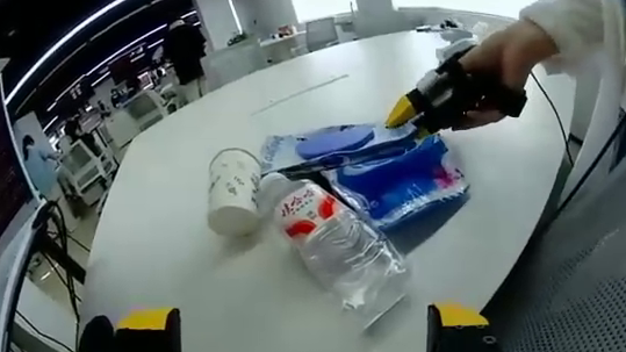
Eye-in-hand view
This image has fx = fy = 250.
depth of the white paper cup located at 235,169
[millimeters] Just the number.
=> 250
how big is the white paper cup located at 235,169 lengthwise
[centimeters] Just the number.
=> 9.4
